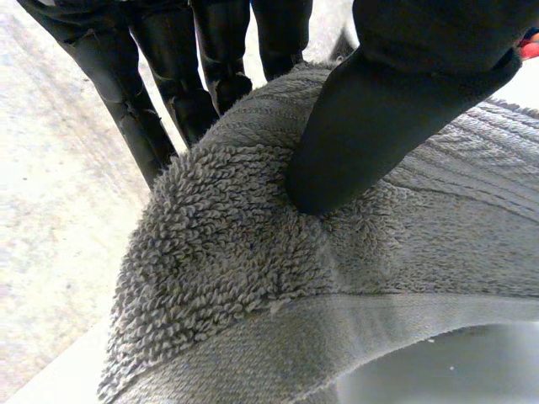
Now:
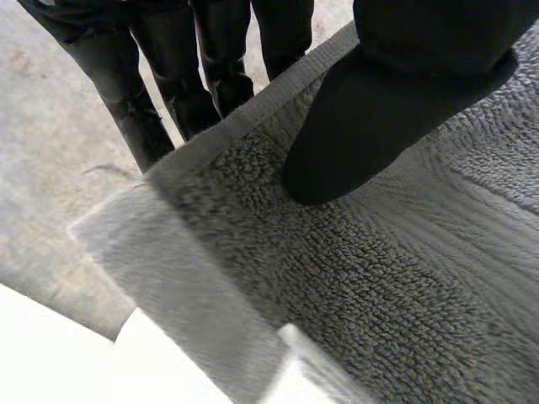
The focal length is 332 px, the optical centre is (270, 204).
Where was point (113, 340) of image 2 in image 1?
out of view
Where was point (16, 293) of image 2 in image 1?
out of view
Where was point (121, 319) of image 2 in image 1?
out of view
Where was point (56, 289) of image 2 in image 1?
out of view
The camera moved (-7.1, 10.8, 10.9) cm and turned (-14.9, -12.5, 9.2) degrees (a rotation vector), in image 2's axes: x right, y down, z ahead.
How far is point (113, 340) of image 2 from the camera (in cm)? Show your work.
Match in image 1: out of view, so can't triangulate
Depth ≈ 64.3 cm
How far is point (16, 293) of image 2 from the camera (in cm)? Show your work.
Match in image 1: out of view, so can't triangulate
Depth ≈ 56.3 cm
